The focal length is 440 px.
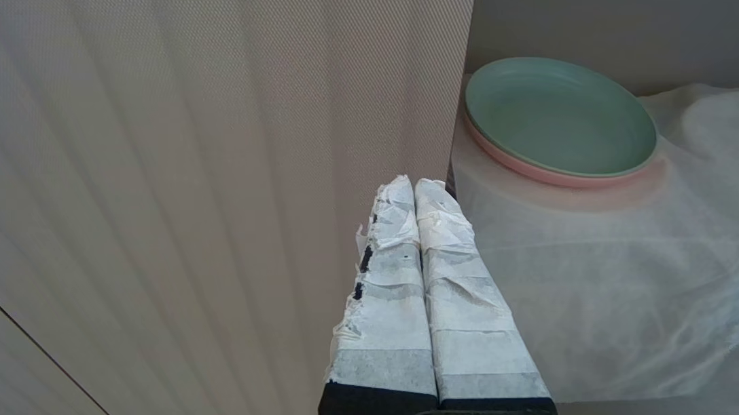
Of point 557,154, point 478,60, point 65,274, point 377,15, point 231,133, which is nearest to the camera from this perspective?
point 377,15

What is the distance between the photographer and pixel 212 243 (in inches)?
12.56

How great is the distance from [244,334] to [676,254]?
0.384 metres

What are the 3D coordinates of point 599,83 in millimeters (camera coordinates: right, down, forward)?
(252, -137, 488)

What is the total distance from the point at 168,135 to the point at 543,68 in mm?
408

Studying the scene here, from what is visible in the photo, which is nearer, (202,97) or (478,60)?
(202,97)

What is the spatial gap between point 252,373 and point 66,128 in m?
0.298

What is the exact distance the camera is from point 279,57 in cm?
23.0

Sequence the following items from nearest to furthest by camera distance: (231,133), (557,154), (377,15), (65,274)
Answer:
(377,15)
(231,133)
(65,274)
(557,154)

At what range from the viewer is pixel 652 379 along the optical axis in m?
0.493

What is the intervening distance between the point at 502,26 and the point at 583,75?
124mm

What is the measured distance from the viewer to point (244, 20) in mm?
216

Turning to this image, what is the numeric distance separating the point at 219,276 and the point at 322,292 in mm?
82

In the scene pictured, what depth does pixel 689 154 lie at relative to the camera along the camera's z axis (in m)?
0.430

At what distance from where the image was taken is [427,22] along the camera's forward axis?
0.727 feet

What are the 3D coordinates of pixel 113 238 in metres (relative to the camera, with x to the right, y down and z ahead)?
(-0.180, 0.022, 0.313)

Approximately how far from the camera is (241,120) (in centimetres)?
25.4

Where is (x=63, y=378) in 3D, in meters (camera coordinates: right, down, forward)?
(-0.313, 0.176, 0.451)

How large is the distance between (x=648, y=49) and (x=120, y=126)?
0.614 m

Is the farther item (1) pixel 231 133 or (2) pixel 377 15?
(1) pixel 231 133

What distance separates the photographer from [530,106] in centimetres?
47.3

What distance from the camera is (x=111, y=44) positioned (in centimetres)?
22.1

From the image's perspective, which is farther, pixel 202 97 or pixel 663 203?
pixel 663 203
